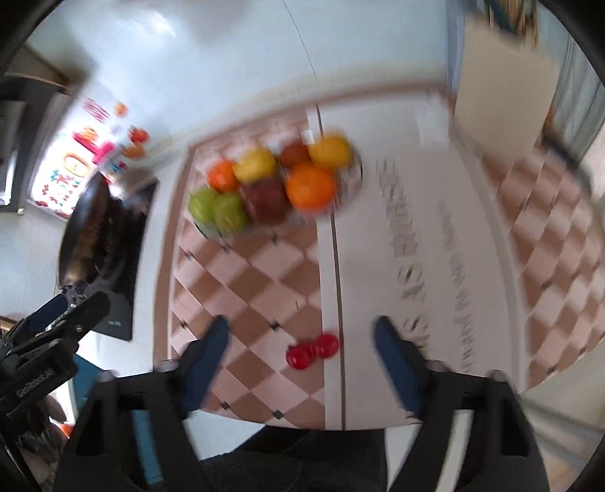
| the fruit plate at (350, 182) depth value | 311 mm |
| closer one (the point at (430, 170), the point at (497, 299)) | The point at (497, 299) |
| est. distance the fruit plate at (350, 182) to the point at (430, 170) | 132 mm |
| far object the point at (324, 241) vs the point at (436, 356) | The point at (324, 241) |
| the point at (146, 300) camera depth | 397 mm |
| distance camera to the point at (384, 386) | 237 mm |
| viewer distance to the point at (422, 224) | 281 mm |
| the point at (146, 300)–the point at (324, 241) distance | 374 mm |
